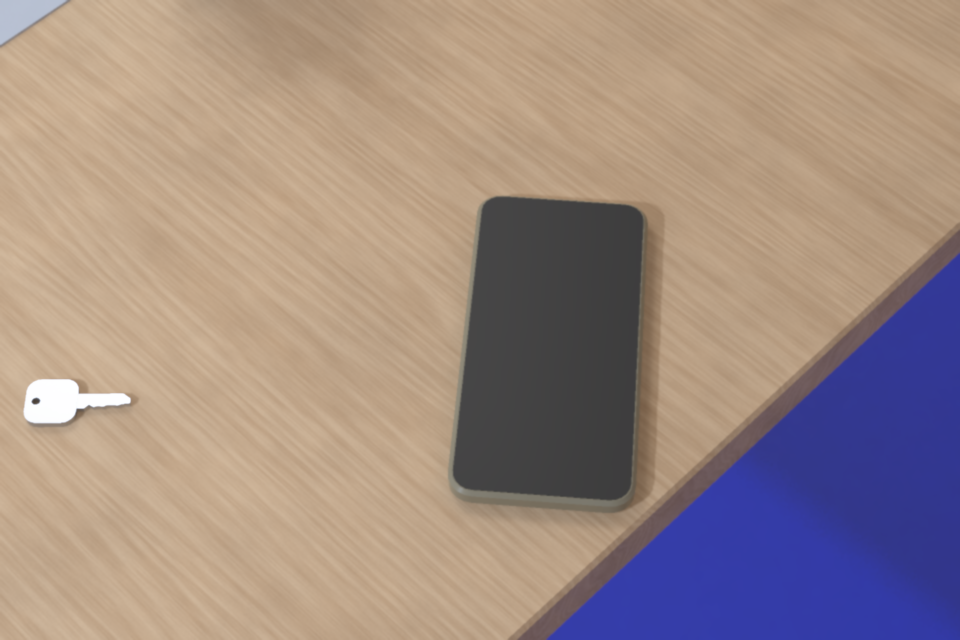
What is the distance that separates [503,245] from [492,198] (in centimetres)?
2.7

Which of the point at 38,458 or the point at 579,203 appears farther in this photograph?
the point at 579,203

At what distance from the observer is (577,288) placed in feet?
2.671

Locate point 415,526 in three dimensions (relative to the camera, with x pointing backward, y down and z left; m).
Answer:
(-0.755, 0.082, 0.026)

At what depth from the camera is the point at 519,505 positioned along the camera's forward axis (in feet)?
2.485

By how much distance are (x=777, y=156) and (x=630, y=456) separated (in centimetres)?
18.3

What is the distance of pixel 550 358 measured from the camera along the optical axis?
0.792 m

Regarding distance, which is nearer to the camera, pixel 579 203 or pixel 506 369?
pixel 506 369

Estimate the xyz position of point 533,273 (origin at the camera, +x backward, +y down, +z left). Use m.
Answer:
(-0.819, -0.020, -0.023)

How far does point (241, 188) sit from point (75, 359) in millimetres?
113

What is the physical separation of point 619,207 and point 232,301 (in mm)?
174

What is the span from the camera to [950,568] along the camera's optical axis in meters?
1.585

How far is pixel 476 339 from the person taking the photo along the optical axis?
2.619 feet

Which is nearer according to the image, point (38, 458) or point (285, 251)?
point (38, 458)

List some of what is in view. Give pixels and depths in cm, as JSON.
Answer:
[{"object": "phone", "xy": [551, 356], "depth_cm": 79.3}]

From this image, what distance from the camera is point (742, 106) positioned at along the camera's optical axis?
88.7cm

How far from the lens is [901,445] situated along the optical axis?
165.6 cm

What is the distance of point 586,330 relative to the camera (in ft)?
2.628
